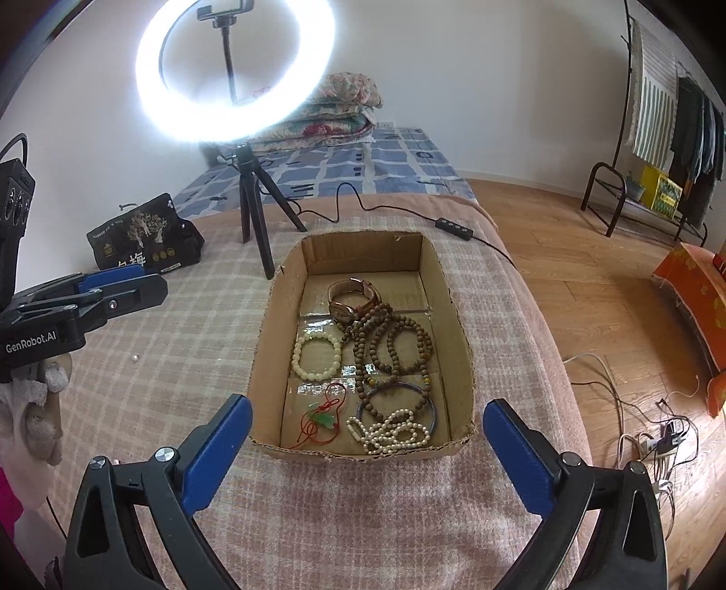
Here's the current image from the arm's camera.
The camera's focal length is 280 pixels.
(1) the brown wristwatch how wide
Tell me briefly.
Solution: About 0.059 metres across.
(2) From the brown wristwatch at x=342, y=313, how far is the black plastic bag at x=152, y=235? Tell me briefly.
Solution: About 0.388 metres.
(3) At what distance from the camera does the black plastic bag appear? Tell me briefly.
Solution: 0.377 metres from the camera.
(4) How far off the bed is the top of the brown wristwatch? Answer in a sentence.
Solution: Its top is 0.030 metres up.
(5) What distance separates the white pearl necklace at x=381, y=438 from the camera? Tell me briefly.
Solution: Depth: 0.221 metres.
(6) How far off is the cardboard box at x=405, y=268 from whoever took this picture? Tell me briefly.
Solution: 0.373 metres from the camera.
